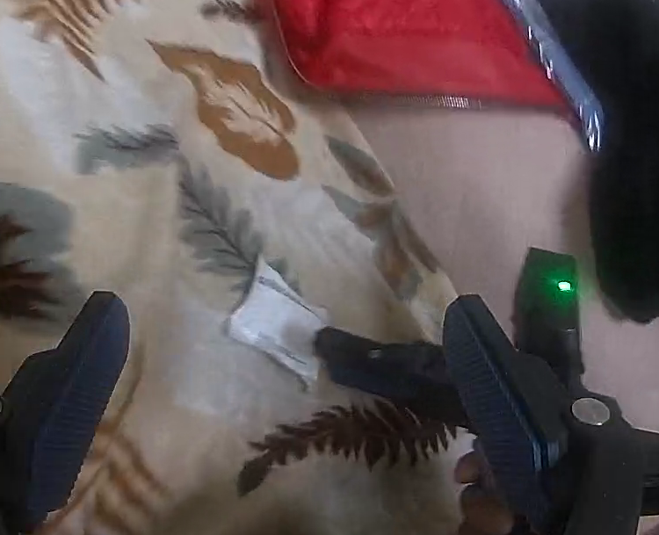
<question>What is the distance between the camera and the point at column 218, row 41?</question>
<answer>Approximately 441 mm.</answer>
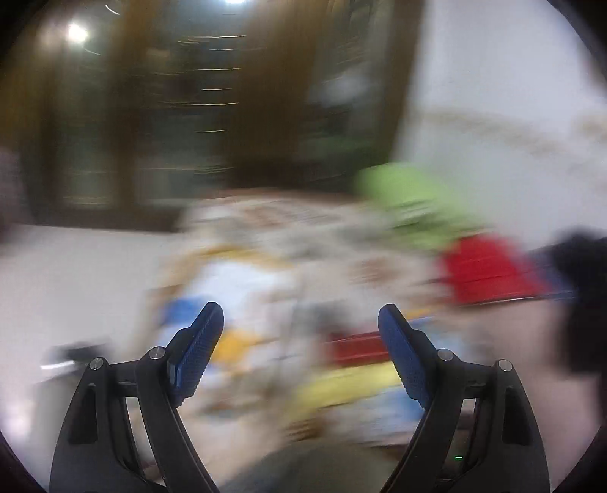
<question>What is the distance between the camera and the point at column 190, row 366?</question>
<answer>Approximately 73 mm.</answer>
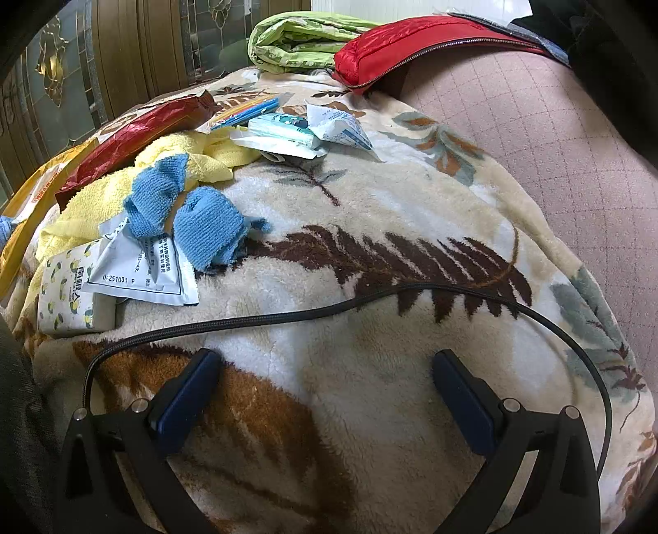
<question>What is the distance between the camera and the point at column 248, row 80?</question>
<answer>Approximately 456 mm.</answer>
